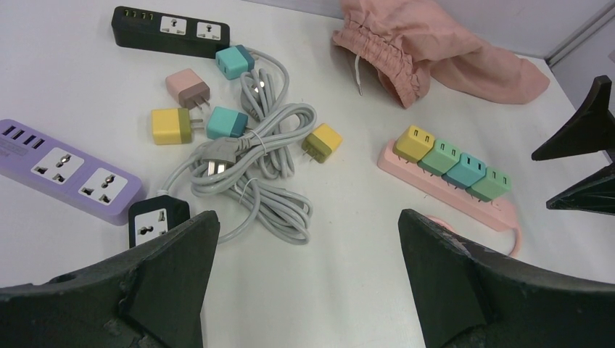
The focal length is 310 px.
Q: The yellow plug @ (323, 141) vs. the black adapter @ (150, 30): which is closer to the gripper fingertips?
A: The yellow plug.
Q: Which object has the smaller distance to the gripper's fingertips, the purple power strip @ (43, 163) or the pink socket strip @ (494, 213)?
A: The purple power strip.
